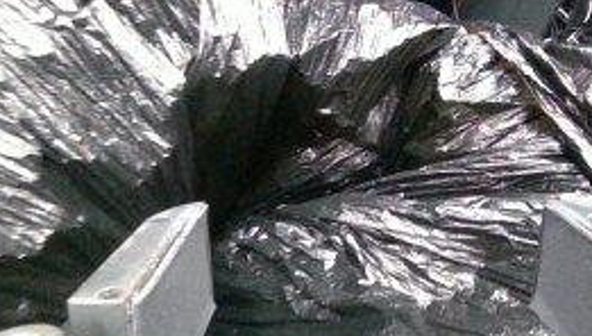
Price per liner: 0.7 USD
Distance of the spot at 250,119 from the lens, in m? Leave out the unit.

0.194

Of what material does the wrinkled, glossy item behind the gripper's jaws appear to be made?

It appears to be made of thin plastic film.

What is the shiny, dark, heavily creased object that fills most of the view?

A crumpled black plastic bag

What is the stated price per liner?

The stated price per liner is 0.7 USD.

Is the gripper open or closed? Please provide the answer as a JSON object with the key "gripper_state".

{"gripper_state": "open"}

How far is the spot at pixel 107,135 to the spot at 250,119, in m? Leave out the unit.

0.056

